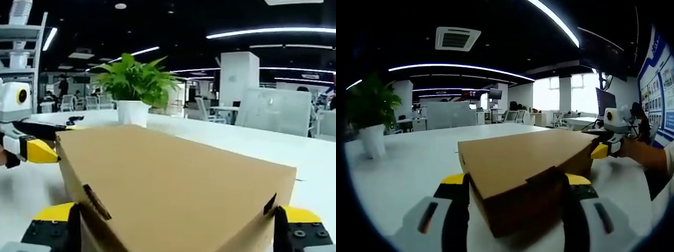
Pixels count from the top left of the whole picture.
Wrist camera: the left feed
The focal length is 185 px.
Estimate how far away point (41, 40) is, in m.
1.676
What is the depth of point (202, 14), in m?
3.083
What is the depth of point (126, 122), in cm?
81.4
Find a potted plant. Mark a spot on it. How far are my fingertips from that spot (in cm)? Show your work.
Where the fingertips would meet: at (185, 200), depth ~ 12.8 cm
Potted plant: at (132, 86), depth ~ 73.2 cm
Forward = object depth - fingertip depth = 73.2 - 12.8 = 60.4 cm
Right of the fingertips ~ -16.5 cm
Down from the fingertips ~ -21.0 cm
Distance = sqrt(forward**2 + right**2 + down**2) = sqrt(60.4**2 + (-16.5)**2 + (-21.0)**2) = 66.0 cm
